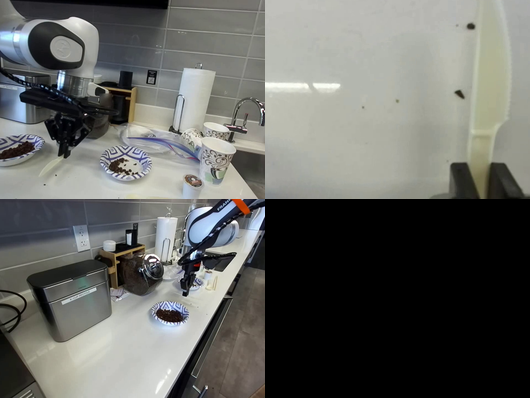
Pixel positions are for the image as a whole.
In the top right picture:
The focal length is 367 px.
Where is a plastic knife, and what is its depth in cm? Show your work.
Pixel: (491, 74)
Endpoints: (472, 84), (511, 87)
Apparent size = sqrt((511 - 472)**2 + (87 - 84)**2) = 39 px
Actual size ~ 1.7 cm
Depth = focal length * actual size / apparent size = 367 * 1.7 / 39 = 16.0 cm
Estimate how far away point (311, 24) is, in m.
0.179
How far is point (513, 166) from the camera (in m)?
0.210
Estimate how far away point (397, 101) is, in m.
0.193
